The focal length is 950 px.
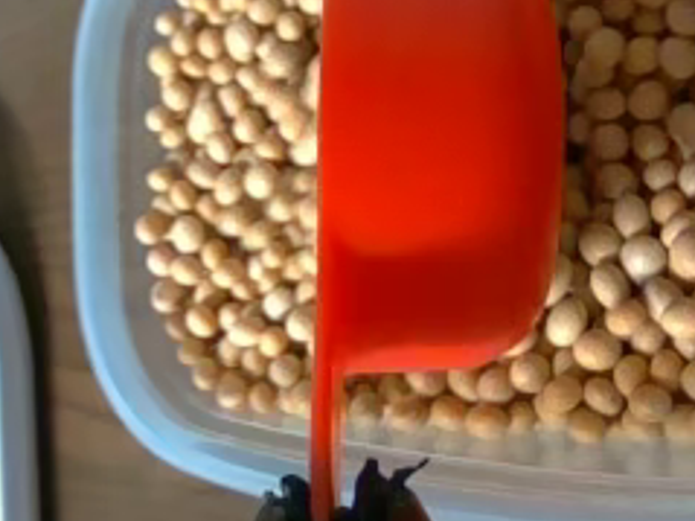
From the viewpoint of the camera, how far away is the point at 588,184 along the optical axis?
0.487 ft

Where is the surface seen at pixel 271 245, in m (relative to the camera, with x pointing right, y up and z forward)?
(-0.015, 0.003, 0.181)

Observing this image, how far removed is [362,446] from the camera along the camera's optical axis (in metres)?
0.161

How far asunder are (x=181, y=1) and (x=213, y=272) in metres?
0.056

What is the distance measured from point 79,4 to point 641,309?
251mm

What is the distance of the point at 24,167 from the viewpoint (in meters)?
0.351

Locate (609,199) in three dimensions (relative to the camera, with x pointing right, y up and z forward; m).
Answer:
(0.040, 0.009, 0.146)

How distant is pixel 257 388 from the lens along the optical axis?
180 mm

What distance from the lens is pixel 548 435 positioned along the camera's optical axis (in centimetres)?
14.9

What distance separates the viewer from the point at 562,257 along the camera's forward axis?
0.493 feet

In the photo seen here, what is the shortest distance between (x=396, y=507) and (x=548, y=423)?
7.2cm

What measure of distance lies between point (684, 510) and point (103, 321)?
0.389 feet

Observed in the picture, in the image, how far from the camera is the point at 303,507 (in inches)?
3.59

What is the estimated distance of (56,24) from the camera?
33.8 centimetres

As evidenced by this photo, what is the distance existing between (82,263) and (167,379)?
0.031 metres

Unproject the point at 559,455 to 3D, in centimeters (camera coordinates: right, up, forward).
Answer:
(3.2, -2.9, 14.6)

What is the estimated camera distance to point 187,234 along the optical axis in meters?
0.192
